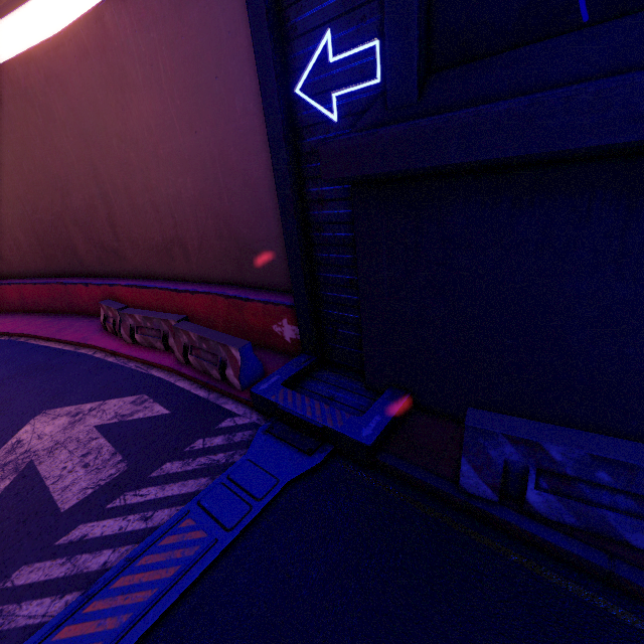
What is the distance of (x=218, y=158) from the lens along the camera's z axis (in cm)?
703

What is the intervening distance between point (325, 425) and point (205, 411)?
2.62 m

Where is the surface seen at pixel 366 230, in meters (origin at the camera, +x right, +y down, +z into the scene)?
(0.63, -1.28, 4.53)

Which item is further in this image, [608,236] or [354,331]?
[354,331]

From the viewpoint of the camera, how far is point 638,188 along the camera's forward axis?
108 inches

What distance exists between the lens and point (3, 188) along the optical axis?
11398mm

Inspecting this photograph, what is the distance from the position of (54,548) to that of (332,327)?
16.1 ft

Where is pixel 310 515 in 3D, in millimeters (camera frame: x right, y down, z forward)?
(-141, 2359, 3922)

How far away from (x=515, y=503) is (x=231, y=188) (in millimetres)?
7409

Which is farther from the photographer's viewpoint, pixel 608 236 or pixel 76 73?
pixel 76 73

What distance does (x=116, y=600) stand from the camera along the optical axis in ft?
10.7

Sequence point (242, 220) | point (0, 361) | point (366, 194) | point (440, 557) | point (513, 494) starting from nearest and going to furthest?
point (440, 557)
point (513, 494)
point (366, 194)
point (242, 220)
point (0, 361)

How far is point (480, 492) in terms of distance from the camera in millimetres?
3648

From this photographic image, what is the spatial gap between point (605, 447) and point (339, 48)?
5.45 m

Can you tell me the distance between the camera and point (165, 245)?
9.29 metres

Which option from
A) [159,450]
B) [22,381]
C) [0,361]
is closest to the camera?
[159,450]

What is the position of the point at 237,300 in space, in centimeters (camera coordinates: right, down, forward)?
(-201, -52, 770)

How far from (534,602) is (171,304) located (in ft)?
31.1

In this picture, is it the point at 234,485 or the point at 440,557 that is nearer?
the point at 440,557

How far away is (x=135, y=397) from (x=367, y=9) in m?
7.50

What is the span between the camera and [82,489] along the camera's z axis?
15.4 ft

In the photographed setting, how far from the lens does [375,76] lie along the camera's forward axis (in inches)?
159

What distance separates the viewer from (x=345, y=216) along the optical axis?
507 cm
